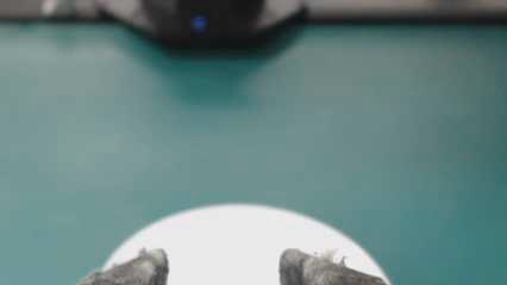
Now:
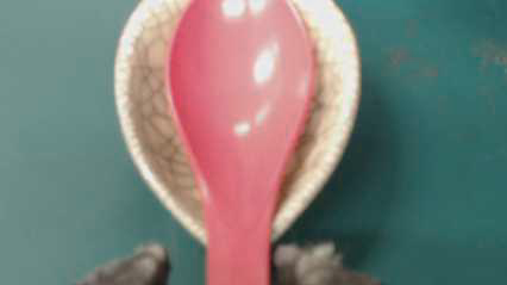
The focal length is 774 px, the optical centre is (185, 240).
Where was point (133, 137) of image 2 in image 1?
out of view
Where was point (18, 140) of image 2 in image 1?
out of view
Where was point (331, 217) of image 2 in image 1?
out of view
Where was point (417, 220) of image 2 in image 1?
out of view
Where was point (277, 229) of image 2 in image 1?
out of view
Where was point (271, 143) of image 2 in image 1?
out of view
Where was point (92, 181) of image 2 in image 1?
out of view
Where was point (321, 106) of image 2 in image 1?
out of view
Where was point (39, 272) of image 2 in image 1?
out of view
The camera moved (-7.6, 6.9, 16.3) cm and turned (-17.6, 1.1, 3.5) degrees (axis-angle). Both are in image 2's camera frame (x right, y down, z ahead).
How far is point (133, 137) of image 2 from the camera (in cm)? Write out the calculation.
In image 1: out of view, so can't triangulate
Estimated depth ≈ 18.7 cm
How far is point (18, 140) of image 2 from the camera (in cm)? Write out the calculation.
In image 1: out of view, so can't triangulate
Estimated depth ≈ 22.1 cm
